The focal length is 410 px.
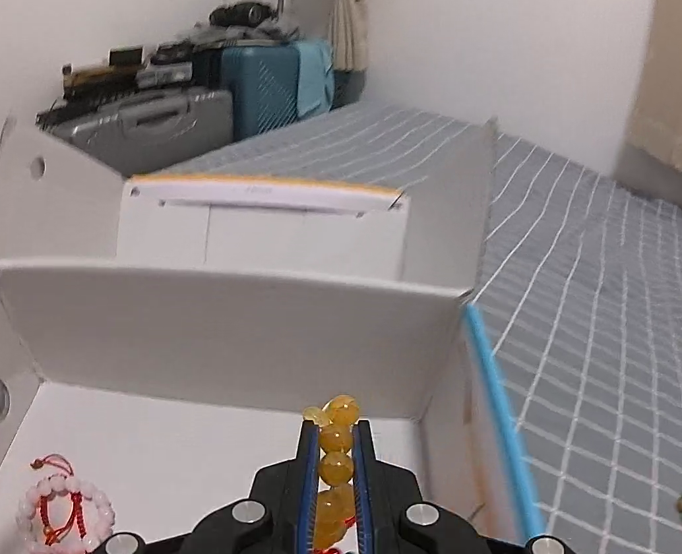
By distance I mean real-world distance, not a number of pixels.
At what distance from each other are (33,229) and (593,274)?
735mm

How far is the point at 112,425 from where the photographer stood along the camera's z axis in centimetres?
25.4

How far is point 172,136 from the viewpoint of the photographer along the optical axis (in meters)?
0.815

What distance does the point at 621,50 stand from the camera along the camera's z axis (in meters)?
0.772

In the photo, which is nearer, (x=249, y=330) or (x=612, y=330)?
(x=249, y=330)

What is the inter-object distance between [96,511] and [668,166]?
132.7 centimetres

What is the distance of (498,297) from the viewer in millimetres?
471

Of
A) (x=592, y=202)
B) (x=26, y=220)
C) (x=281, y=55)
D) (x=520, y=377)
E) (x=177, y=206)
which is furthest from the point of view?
(x=281, y=55)

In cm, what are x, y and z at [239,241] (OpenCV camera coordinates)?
(-11.4, -4.1, 44.6)

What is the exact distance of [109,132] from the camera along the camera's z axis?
0.682m

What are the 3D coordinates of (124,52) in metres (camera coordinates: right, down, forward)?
(-0.501, -0.554, 0.759)

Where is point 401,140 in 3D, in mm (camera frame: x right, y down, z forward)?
(153, -354, 995)

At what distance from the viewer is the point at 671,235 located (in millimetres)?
746

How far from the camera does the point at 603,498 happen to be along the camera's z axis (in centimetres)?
23.3

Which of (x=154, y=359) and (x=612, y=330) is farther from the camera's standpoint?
(x=612, y=330)

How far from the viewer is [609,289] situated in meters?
0.544

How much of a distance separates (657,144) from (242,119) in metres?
1.053

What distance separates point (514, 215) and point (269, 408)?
0.627m

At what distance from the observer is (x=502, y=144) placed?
1.013 metres

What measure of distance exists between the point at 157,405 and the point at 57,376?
3.90 inches

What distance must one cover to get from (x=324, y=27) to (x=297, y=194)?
100.1 cm

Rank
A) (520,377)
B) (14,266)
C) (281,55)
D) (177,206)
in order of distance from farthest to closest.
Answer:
(281,55) → (177,206) → (520,377) → (14,266)

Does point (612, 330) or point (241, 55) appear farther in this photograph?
point (241, 55)
